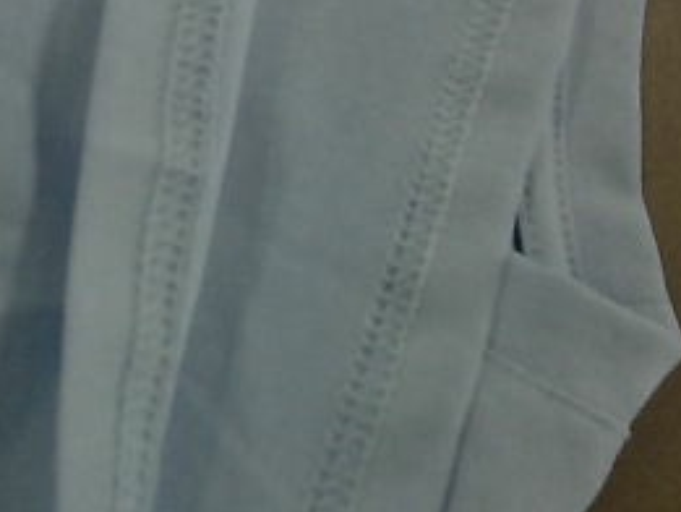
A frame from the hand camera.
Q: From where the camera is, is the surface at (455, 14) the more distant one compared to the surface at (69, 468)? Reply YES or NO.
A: YES
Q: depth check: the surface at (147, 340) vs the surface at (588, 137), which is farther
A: surface at (588, 137)
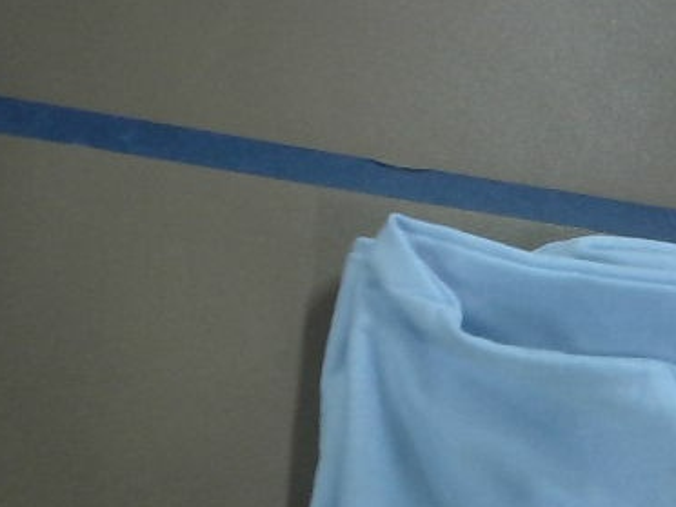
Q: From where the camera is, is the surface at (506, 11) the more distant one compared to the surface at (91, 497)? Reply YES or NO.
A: YES
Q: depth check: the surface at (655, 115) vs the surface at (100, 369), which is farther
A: surface at (655, 115)
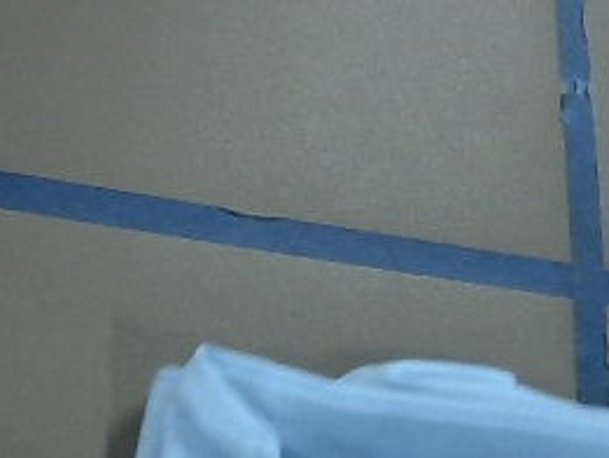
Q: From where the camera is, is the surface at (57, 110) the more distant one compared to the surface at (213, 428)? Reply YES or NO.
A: YES
